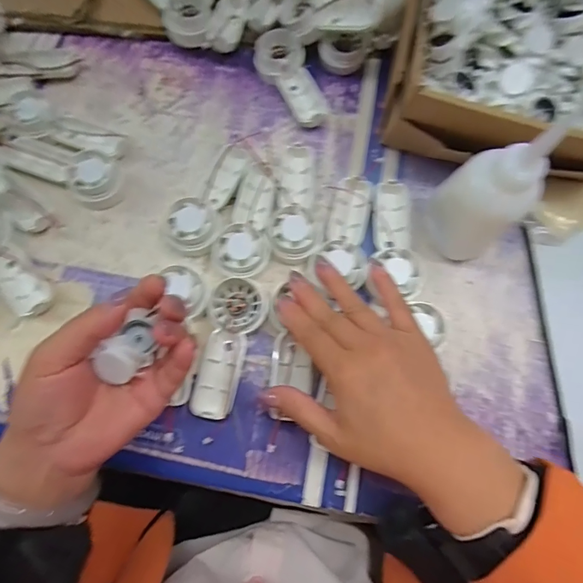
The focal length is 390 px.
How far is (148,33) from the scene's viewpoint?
41.9cm

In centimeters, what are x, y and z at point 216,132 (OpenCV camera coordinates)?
(-7.5, -15.9, 38.8)

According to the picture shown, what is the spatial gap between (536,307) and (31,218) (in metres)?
0.45

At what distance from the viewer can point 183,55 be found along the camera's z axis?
1.357ft

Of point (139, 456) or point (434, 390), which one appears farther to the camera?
point (139, 456)

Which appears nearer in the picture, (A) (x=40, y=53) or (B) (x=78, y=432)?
(B) (x=78, y=432)

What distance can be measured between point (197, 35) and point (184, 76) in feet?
0.13

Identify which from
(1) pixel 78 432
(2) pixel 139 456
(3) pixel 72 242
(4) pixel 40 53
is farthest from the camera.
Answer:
(4) pixel 40 53

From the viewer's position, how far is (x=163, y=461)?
0.988 feet

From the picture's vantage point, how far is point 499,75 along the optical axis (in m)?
0.32

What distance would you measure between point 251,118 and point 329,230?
150 millimetres

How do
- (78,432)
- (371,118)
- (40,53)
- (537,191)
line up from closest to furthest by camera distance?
1. (78,432)
2. (537,191)
3. (371,118)
4. (40,53)

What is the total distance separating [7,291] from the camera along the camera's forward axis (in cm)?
32.4

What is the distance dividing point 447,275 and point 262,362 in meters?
0.18

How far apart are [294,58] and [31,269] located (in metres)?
0.32

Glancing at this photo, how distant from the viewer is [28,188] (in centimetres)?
33.4

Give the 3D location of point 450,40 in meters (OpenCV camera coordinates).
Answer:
(0.122, -0.193, 0.299)

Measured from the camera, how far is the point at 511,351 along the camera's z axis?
1.072ft

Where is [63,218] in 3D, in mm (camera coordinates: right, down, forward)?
(-204, -66, 349)

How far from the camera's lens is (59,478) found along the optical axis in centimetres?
22.6

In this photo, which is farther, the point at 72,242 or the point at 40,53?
the point at 40,53

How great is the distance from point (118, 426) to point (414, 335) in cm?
19.6

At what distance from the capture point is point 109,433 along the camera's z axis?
23.1 centimetres
